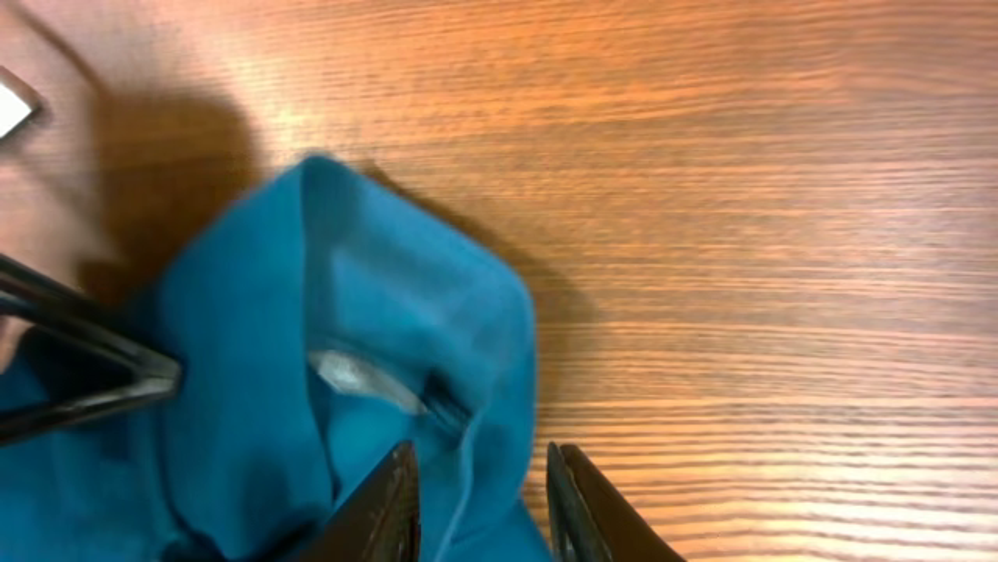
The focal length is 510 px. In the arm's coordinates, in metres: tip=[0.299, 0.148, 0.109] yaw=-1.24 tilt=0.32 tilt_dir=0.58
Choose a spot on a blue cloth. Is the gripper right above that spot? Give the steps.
Blue cloth: at (328, 267)
Spot straight below the gripper: (519, 331)
Offset right in the image: about -0.082 m
Offset up in the image: about 0.025 m
Image right, in the arm's axes = (cos(yaw), sin(yaw)) = (cos(-1.24), sin(-1.24)) = (0.325, -0.946)
Image up, in the arm's axes = (-sin(yaw), cos(yaw)) = (0.946, 0.325)
Move = offset right * image right + offset up * image up = -0.082 * (0.325, -0.946) + 0.025 * (0.946, 0.325) = (-0.003, 0.086) m
Goal = tip + move = (0.299, 0.148) + (-0.003, 0.086) = (0.296, 0.234) m
Length of the move = sqrt((-0.003)^2 + 0.086^2) = 0.086 m
Lined up (within 0.02 m)? 0.086 >= 0.02, so no
